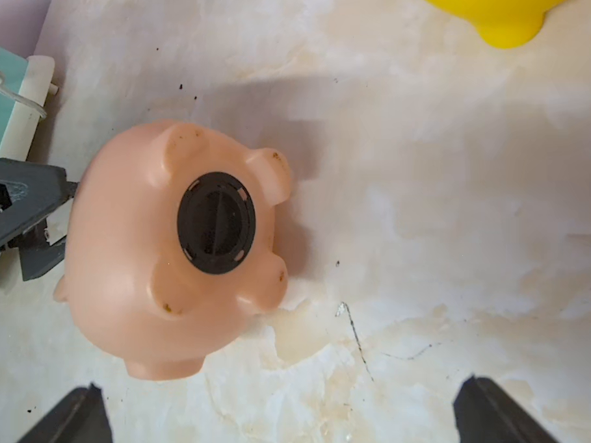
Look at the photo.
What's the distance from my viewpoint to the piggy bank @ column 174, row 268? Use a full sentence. Seen from the camera, the piggy bank @ column 174, row 268 lies at a depth of 17.3 centimetres.
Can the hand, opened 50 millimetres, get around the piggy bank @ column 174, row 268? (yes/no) No.
